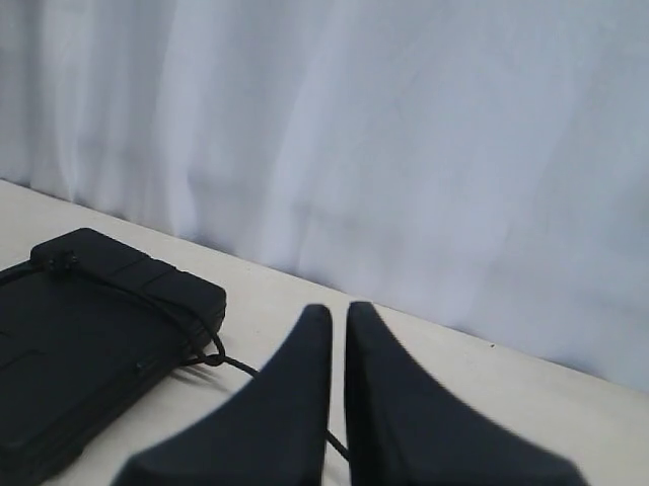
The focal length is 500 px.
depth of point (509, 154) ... 25.0 inches
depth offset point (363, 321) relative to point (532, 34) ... -18.7 inches
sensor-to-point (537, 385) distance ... 26.0 inches
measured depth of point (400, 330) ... 27.6 inches
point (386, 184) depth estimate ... 27.2 inches
